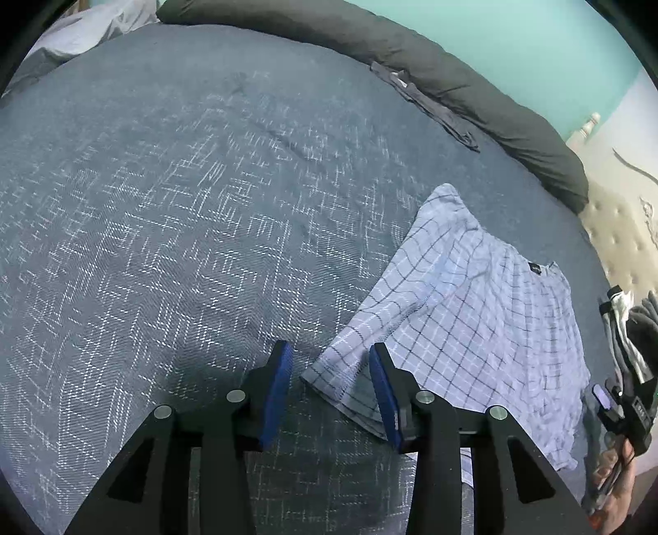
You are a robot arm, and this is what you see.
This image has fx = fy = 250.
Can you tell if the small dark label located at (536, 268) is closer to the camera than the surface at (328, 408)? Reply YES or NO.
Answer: NO
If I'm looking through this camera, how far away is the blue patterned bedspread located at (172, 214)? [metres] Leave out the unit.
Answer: 0.118
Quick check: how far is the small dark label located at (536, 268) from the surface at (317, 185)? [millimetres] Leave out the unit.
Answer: 292
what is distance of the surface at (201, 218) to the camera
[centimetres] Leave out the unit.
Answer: 12.4
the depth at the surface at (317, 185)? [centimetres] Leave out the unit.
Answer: 17.0
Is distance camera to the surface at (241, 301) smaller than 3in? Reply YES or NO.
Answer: NO
